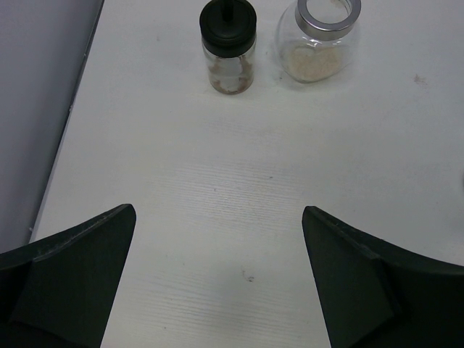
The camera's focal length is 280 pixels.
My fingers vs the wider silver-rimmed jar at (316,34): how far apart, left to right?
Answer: Probably 10 centimetres right.
